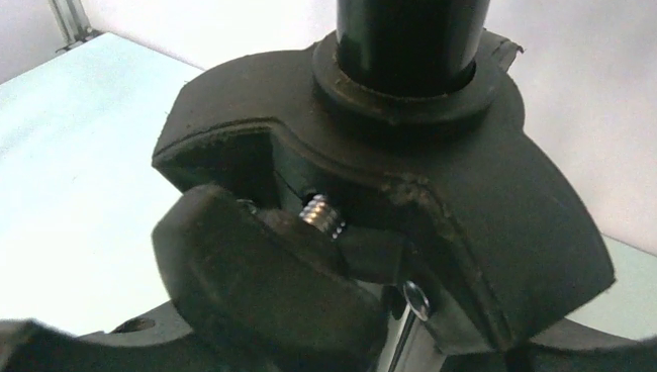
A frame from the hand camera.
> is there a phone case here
No.
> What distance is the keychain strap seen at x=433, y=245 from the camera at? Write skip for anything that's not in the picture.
skip
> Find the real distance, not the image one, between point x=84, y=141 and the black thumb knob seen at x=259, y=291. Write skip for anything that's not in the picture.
542 millimeters.
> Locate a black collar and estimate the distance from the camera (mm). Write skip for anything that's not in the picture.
x=471, y=211, 53 millimeters
